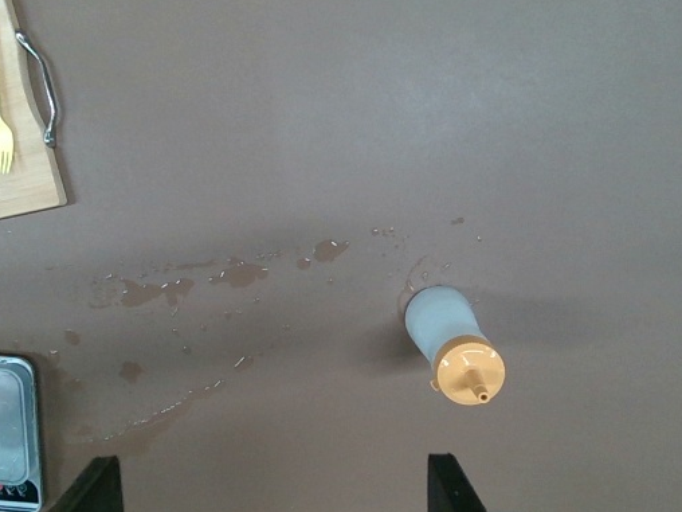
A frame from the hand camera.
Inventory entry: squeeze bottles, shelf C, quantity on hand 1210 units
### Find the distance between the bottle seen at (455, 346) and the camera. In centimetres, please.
Looking through the camera, the bottle seen at (455, 346) is about 41.4 cm away.

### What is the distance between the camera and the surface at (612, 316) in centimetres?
From the lens, the surface at (612, 316) is about 56.6 cm away.

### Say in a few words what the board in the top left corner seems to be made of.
Light-coloured wood

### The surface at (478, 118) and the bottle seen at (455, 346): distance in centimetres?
The real-world distance between the surface at (478, 118) and the bottle seen at (455, 346) is approximately 24.4 cm.

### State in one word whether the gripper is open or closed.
Open

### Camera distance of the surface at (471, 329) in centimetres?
The surface at (471, 329) lies at roughly 46.1 cm from the camera.

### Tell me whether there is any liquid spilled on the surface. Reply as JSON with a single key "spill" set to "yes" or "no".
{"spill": "yes"}

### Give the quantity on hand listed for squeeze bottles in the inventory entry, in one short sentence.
The quantity on hand is 1210 units.

